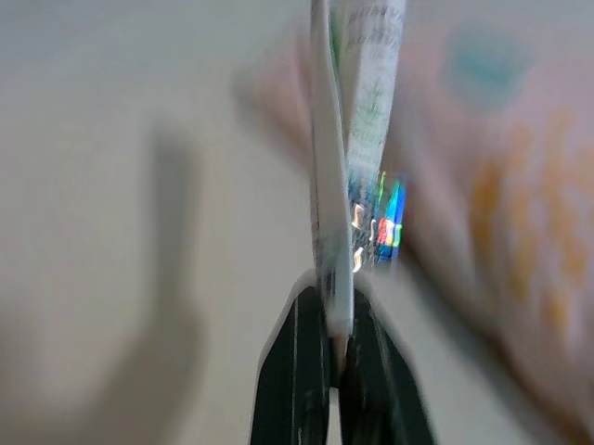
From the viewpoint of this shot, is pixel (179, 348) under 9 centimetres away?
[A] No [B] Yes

A

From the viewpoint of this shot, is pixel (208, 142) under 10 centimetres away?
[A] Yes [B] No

B

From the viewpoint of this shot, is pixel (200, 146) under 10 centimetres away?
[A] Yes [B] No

B

